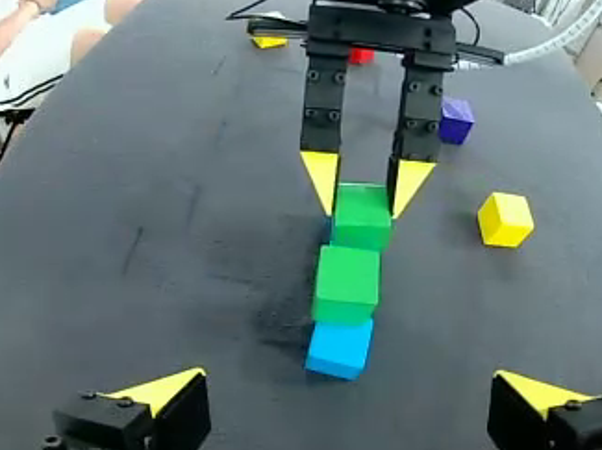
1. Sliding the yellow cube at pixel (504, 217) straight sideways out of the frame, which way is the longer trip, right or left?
left
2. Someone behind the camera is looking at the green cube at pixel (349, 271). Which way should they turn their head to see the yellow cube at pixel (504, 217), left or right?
right
